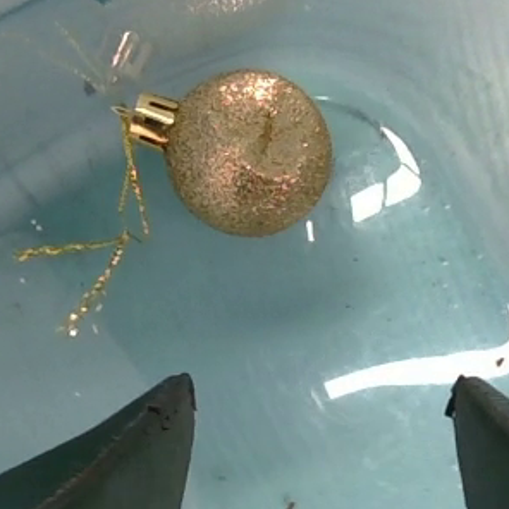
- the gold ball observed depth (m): 0.151
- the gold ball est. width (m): 0.038
